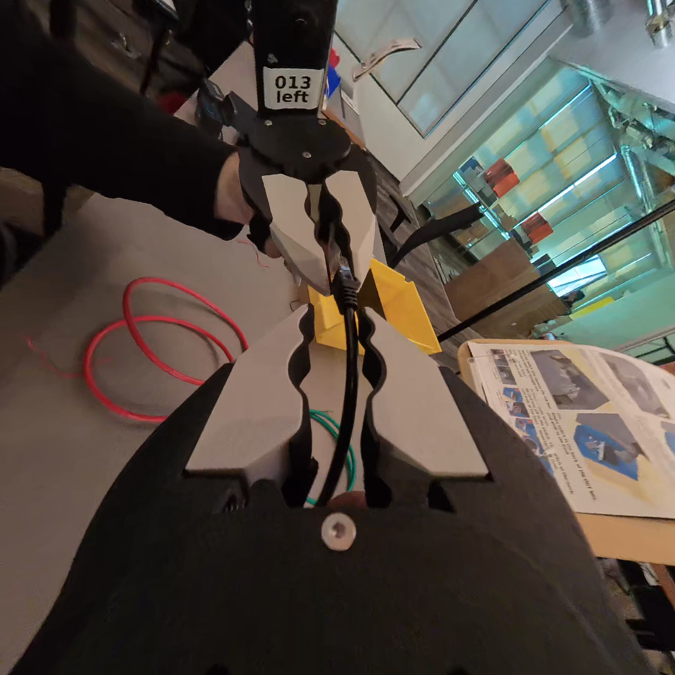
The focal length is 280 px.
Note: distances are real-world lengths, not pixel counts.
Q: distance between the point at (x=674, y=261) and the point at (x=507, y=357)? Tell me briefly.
Around 5.54 m, point to point.

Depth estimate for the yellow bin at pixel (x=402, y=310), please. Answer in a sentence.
The camera is 0.74 m from the yellow bin at pixel (x=402, y=310).

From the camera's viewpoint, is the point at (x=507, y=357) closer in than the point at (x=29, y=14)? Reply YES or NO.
NO

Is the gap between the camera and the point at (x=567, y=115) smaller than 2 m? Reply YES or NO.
NO

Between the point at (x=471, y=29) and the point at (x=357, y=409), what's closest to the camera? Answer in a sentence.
It's the point at (x=357, y=409).

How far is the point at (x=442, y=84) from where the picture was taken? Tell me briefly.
4.17 m from the camera.

